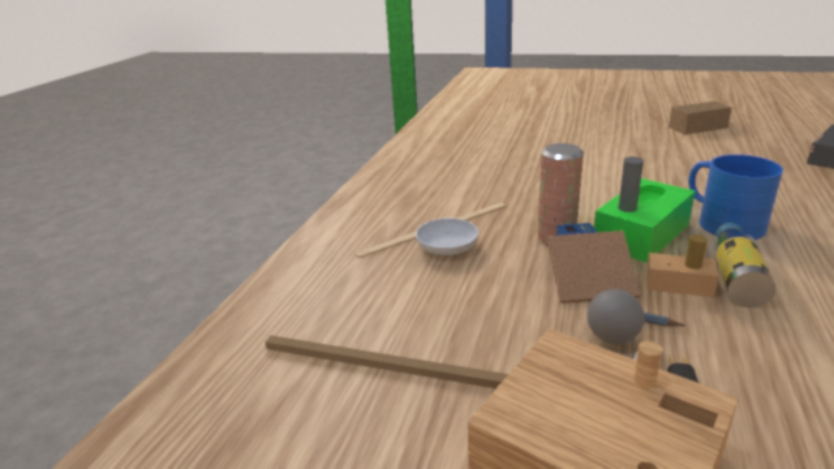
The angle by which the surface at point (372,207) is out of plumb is 90°.
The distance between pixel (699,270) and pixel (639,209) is 13 centimetres.
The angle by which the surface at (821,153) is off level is 89°.
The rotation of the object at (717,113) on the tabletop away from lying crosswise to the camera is 15°.
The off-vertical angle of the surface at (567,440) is 90°.
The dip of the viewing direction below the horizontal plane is 28°.
